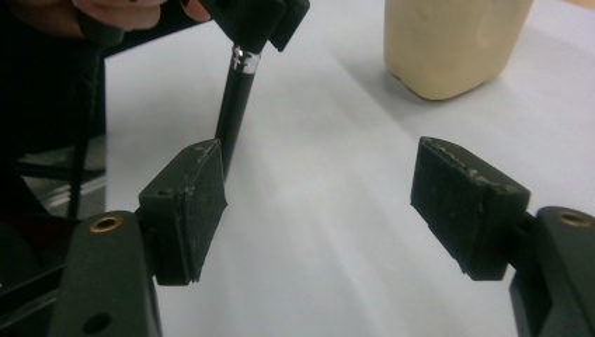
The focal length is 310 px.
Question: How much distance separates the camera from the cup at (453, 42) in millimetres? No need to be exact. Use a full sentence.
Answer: Relative to the camera, the cup at (453, 42) sits at a depth of 209 mm.

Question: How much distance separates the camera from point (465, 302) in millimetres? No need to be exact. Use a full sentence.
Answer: Relative to the camera, point (465, 302) sits at a depth of 159 mm.

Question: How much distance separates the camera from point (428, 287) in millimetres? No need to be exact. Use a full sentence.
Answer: Relative to the camera, point (428, 287) sits at a depth of 167 mm.

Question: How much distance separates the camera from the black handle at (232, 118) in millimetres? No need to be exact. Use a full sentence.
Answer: Relative to the camera, the black handle at (232, 118) sits at a depth of 144 mm.

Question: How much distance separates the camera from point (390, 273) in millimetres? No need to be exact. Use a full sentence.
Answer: Relative to the camera, point (390, 273) sits at a depth of 175 mm.

